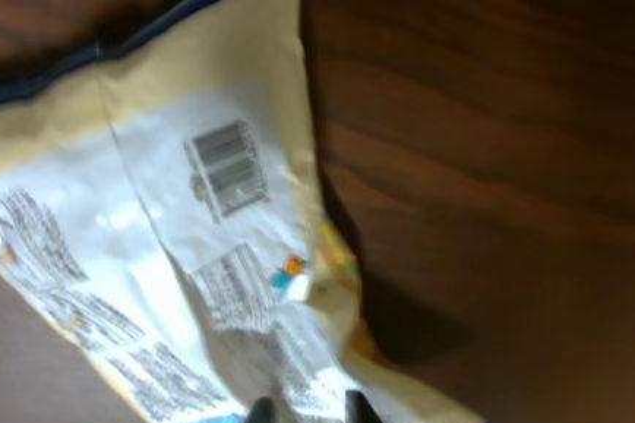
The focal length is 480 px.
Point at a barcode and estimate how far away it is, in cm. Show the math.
Pixel: (224, 145)
Edge pixels: (218, 129), (245, 205)
Size in pixels = sqrt((245 - 218)^2 + (205 - 129)^2) = 81 px
Real size: about 2.8 cm
Depth = focal length * real size / size in pixels = 480 * 2.8 / 81 = 16.6 cm
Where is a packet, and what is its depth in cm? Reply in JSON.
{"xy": [117, 170], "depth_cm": 15.6}
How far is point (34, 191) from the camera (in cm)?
15.4
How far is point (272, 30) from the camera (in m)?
0.162
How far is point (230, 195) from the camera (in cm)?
16.9
